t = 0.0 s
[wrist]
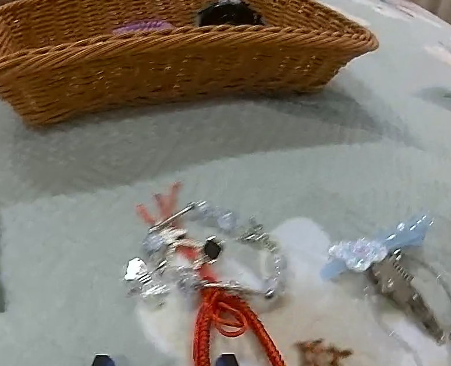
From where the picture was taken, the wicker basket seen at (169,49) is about 18.8 centimetres away.
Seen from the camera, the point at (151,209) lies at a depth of 17.3 centimetres.
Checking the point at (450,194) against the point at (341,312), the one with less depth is the point at (341,312).
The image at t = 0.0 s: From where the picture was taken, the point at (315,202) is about 19.4 centimetres away.
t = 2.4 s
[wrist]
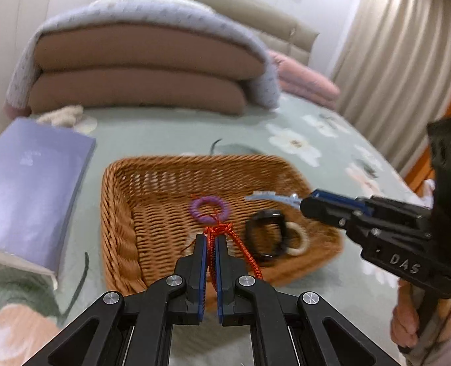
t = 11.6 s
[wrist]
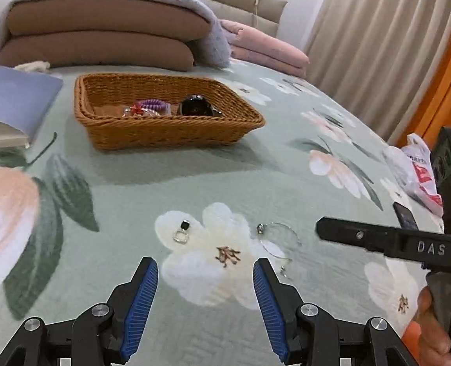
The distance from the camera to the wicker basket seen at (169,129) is 31.4 centimetres.
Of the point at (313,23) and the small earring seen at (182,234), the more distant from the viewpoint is the point at (313,23).
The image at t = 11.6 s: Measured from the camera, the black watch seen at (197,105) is 39.0 centimetres away.
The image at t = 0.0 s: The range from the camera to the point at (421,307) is 15.4 centimetres.
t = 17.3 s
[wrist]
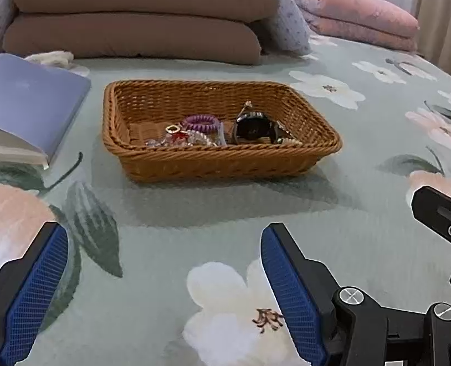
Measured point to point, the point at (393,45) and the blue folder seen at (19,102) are 162.9 centimetres apart.
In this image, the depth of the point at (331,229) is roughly 38.3 centimetres.
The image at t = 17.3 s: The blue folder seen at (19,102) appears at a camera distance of 40.6 centimetres.
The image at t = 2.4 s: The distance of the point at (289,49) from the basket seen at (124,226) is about 197.2 centimetres.
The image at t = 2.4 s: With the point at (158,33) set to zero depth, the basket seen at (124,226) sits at -17.2 centimetres.
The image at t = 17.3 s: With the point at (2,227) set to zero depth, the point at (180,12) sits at 42.6 centimetres.
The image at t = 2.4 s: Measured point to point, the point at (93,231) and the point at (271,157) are 29.3 centimetres apart.
